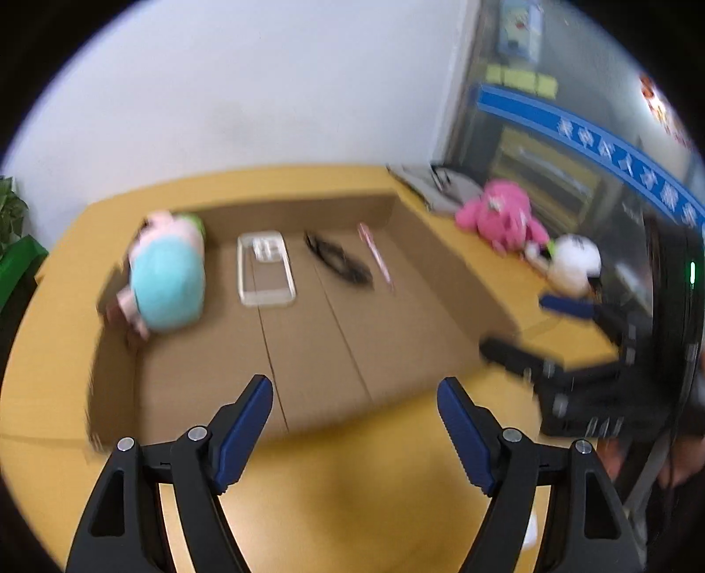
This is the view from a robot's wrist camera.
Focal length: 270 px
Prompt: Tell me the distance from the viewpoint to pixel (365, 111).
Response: 72.5 cm

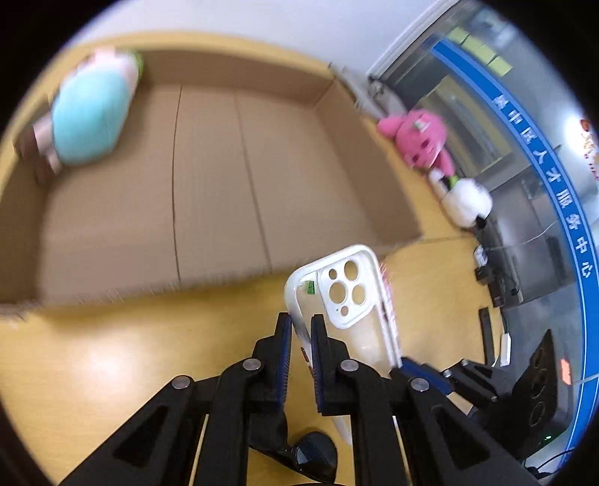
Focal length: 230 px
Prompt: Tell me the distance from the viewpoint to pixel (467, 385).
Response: 14.9 cm

